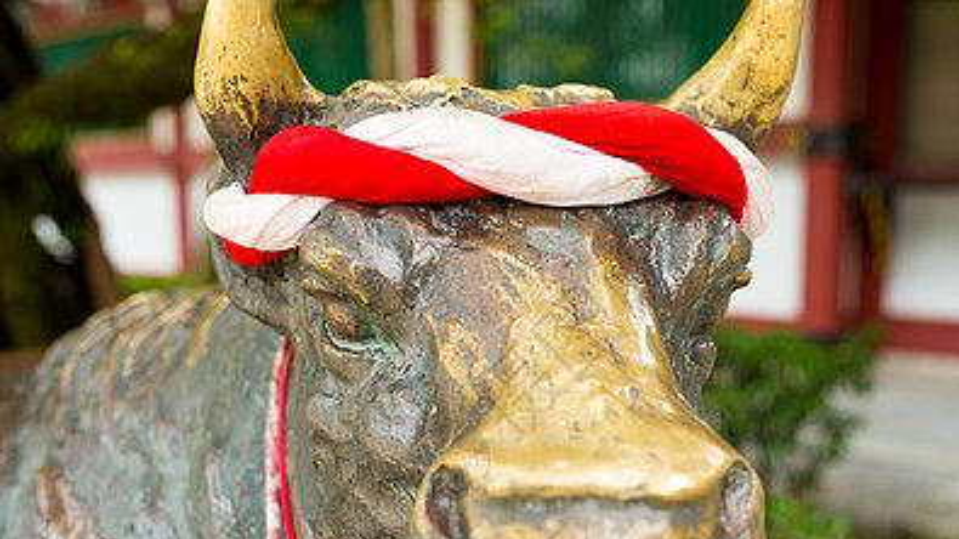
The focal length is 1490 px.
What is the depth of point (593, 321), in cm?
104.6
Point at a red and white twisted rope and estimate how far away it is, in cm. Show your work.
Position in the image: (486, 166)
Edges: (210, 200), (748, 151)
Apparent size = √((748 − 210)² + (200 − 151)²) = 540 px
Real size ≈ 39.4 cm
Depth = focal length × real size / apparent size = 1490 × 39.4 / 540 = 108.7 cm
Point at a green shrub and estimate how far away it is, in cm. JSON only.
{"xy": [792, 440], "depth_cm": 336.9}
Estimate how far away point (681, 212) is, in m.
1.131
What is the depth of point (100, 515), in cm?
131.2
